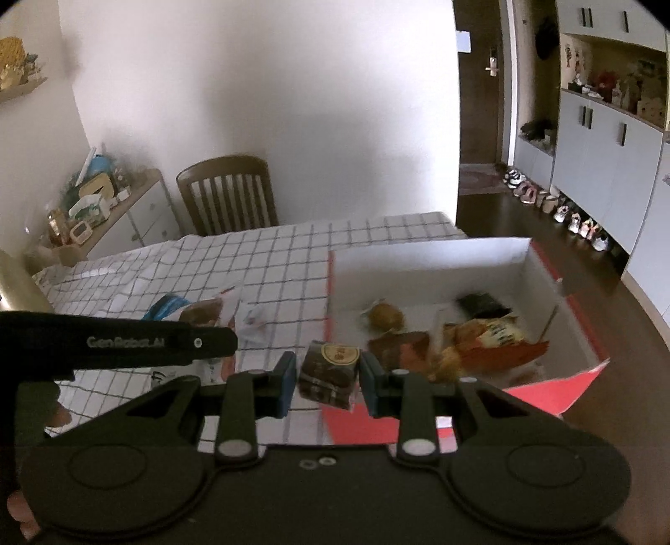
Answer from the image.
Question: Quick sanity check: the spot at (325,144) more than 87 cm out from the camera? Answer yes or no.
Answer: yes

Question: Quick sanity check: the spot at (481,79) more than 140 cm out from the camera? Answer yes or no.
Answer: yes

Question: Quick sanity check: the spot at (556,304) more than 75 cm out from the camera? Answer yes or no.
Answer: no

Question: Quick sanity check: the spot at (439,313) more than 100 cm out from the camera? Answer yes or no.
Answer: no

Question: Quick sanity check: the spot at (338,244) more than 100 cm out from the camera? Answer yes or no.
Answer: no

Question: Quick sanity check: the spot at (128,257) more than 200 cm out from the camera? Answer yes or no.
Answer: no

